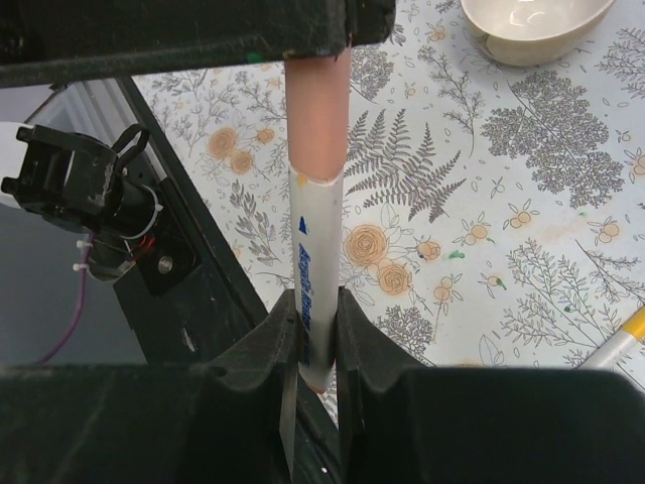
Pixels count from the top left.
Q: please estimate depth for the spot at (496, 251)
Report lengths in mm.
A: 325
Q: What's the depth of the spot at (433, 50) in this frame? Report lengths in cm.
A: 39.1
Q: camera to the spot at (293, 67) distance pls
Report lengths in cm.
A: 7.0
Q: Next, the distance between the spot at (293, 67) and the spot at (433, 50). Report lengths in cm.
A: 37.8
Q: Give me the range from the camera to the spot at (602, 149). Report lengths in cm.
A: 31.5
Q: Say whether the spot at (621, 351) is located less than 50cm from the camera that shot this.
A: yes
